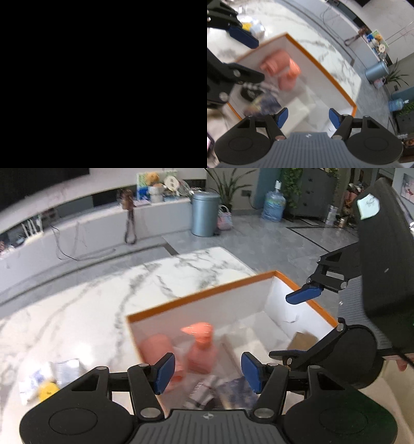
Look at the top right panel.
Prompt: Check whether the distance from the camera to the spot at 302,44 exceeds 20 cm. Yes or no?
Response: Yes

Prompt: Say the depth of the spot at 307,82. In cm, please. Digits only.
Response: 32.9

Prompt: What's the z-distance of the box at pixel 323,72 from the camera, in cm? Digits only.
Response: 26.1

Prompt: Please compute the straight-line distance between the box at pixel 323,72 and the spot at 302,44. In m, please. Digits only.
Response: 0.224

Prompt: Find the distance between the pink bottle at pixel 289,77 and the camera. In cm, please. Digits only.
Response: 24.7

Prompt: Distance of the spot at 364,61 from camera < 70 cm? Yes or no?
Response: No

